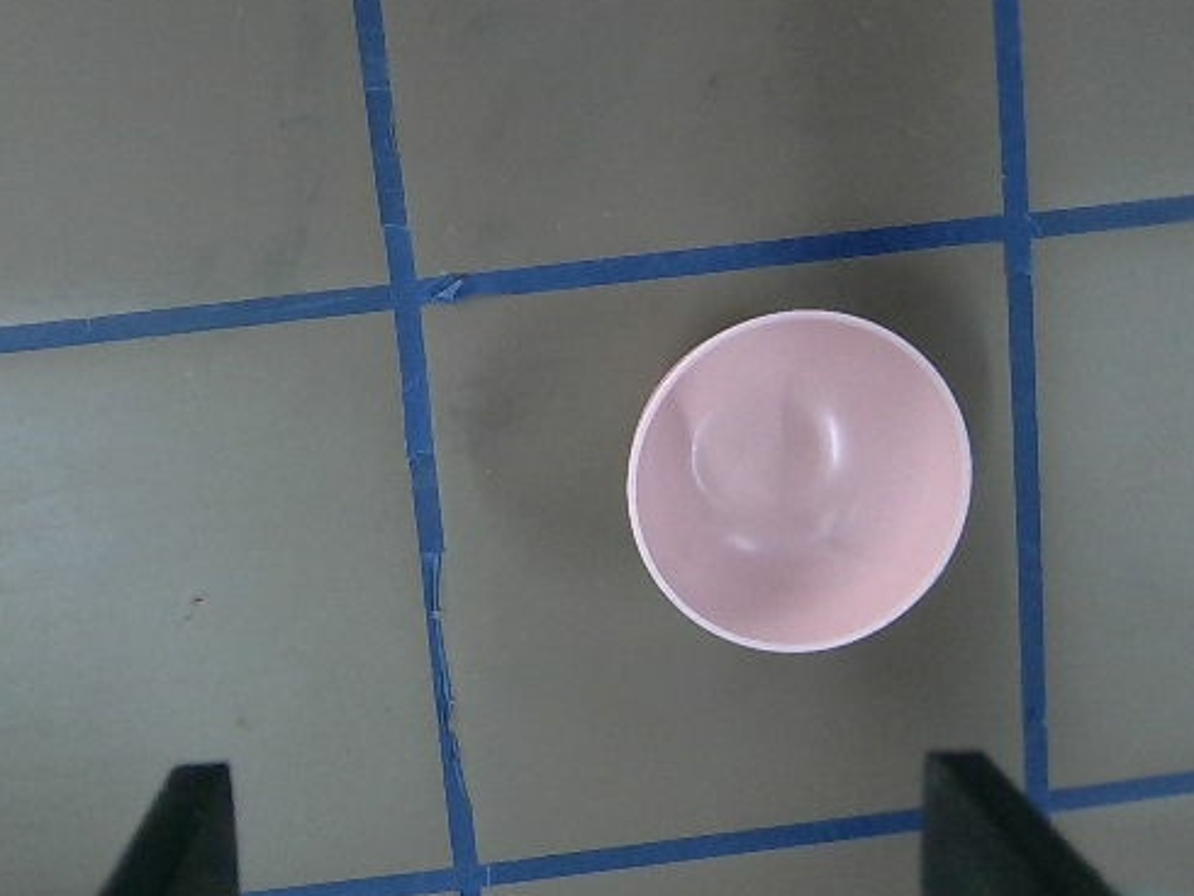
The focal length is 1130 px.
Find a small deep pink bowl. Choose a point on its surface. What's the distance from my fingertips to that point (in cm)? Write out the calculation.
Where the fingertips would meet: at (572, 783), depth ~ 16.0 cm
Small deep pink bowl: at (800, 463), depth ~ 44.0 cm
Ahead = object depth - fingertip depth = 44.0 - 16.0 = 28.0 cm
Right of the fingertips ~ 11.0 cm
Down from the fingertips ~ -2.4 cm
Total distance = sqrt(ahead**2 + right**2 + down**2) = sqrt(28.0**2 + 11.0**2 + (-2.4)**2) = 30.2 cm
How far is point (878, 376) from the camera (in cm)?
42.0
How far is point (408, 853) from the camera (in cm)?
45.4
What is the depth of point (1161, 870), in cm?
47.0
